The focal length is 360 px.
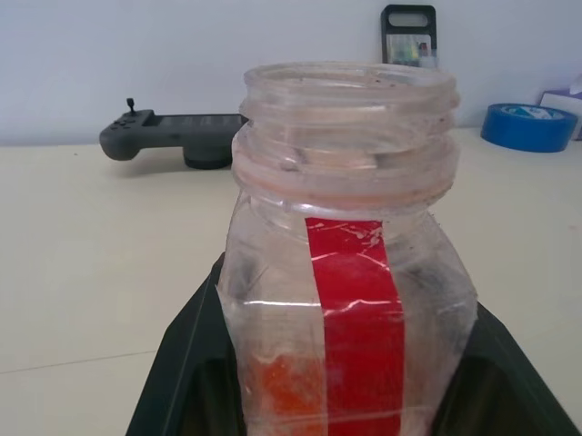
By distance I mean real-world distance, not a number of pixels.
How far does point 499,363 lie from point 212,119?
0.45 meters

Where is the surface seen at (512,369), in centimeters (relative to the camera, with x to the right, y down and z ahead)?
(3.8, 2.6, 6.1)

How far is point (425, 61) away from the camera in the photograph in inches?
20.66

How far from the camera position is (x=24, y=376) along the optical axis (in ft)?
0.66

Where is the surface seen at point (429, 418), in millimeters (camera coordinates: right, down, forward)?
(25, 36, 65)

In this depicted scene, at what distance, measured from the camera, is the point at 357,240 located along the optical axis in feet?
0.22

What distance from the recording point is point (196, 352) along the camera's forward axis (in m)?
0.06

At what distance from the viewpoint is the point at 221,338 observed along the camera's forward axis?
0.205 ft

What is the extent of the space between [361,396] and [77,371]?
0.668ft

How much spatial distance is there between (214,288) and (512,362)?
0.184ft

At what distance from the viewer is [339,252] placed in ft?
0.21

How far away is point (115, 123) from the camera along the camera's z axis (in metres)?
0.42

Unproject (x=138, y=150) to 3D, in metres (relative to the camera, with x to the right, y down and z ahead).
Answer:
(-0.179, -0.082, 0.416)

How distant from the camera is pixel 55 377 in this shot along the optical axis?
0.20 meters

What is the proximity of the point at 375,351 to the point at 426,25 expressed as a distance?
1.940ft

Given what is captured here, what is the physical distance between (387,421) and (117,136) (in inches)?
16.47

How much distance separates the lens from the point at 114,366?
0.21 m
